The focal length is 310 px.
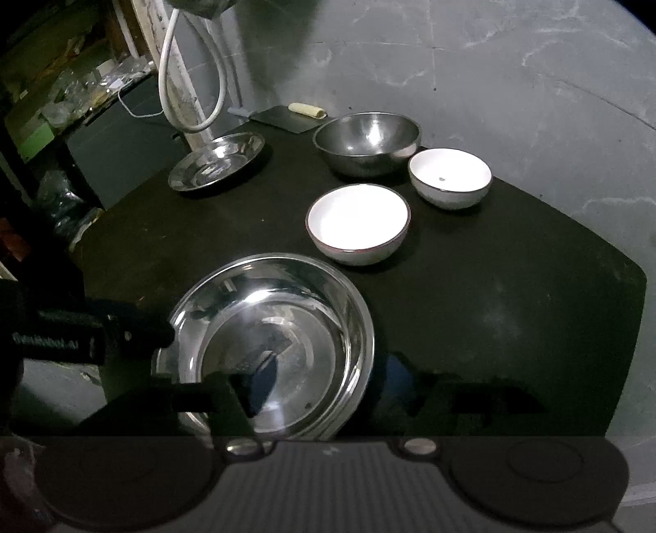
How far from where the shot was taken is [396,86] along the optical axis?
342 millimetres

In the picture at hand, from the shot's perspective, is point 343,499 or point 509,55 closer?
point 343,499

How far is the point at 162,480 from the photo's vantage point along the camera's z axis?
4.0cm

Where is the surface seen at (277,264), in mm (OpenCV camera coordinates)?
(-43, -18, 232)

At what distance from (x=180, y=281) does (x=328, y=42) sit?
0.41m

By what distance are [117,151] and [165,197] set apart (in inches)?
29.14

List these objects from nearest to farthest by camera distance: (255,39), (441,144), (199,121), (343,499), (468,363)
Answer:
(343,499)
(468,363)
(441,144)
(255,39)
(199,121)

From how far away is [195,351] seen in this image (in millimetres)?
224

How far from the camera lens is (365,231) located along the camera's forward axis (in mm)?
275

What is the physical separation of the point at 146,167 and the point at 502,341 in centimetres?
121.0

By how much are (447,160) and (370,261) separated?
170 millimetres

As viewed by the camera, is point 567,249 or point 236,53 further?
point 236,53

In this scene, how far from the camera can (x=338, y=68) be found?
386 mm

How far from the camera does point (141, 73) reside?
0.78 m

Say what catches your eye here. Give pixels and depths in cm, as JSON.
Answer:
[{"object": "steel plate", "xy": [270, 344], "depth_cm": 21.3}]

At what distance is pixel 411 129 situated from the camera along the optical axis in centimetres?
32.0

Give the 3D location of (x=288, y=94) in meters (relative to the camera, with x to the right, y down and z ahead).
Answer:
(-0.090, -0.388, 0.519)

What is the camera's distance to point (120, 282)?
0.32 metres
